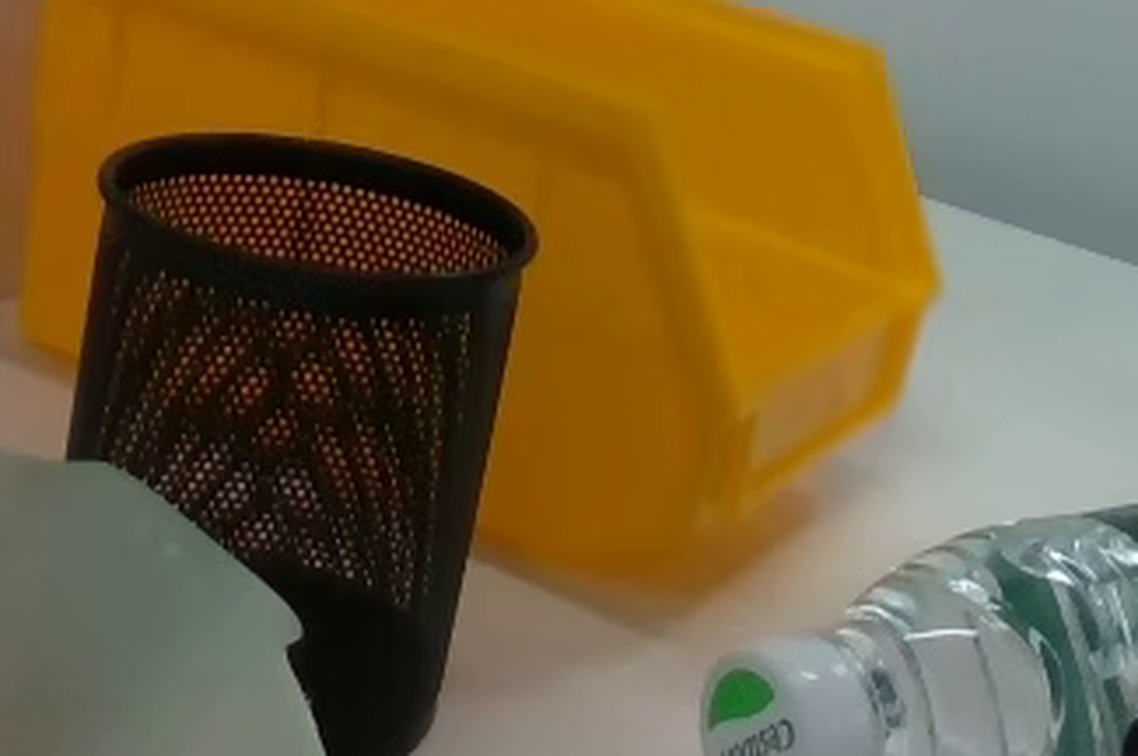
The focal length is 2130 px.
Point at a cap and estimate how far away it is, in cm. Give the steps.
Location: (793, 733)
Endpoints: (706, 743), (878, 710)
Apparent span = sqrt((878 - 706)**2 + (743 - 710)**2) = 175 px
True span ~ 3.3 cm
Distance from the camera = focal length * true span / apparent span = 2130 * 3.3 / 175 = 40.2 cm
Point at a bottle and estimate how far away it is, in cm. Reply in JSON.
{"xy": [978, 684], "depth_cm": 40.9}
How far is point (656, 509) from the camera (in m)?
0.49
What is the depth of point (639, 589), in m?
0.51
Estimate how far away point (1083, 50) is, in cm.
95.7
